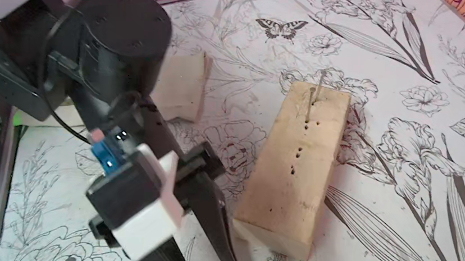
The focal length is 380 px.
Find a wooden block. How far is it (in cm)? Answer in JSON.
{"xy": [278, 206], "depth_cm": 38.3}
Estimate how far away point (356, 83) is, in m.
0.56
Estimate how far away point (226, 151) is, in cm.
48.1
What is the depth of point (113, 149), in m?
0.29
